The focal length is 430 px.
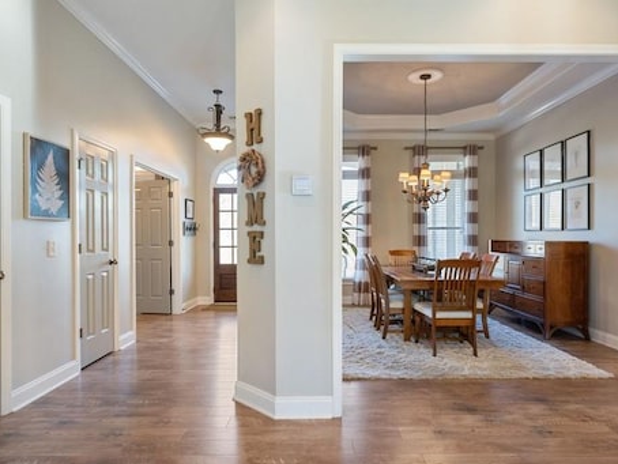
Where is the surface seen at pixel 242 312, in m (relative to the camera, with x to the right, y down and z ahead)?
(-0.45, 0.54, 2.93)

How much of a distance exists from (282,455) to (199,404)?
904 millimetres

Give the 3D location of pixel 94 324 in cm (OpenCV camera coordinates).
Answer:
(-198, 85, 402)

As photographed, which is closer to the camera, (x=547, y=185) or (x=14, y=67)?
(x=14, y=67)

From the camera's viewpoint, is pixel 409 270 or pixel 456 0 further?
pixel 409 270

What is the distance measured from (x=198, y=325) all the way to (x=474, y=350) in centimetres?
336

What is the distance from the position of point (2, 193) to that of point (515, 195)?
630 cm

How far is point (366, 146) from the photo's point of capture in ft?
23.0

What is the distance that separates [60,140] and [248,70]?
1679mm

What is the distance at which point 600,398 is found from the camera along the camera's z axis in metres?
2.99

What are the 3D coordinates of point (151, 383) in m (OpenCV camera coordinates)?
(-1.23, 1.18, 3.40)

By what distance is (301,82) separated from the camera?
8.79 ft

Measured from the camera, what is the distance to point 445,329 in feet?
16.2

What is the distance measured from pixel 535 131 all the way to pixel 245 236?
487 centimetres

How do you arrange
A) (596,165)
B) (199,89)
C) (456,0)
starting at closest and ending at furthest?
(456,0) < (596,165) < (199,89)

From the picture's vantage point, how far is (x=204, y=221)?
7319 millimetres

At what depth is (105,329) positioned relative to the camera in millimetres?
4225

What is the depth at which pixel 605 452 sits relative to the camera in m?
2.25

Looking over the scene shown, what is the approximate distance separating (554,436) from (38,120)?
395cm

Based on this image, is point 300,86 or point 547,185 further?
point 547,185

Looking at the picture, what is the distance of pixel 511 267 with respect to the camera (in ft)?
17.6

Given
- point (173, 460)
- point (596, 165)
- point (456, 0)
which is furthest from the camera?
point (596, 165)

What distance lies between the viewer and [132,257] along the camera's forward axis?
4.79m
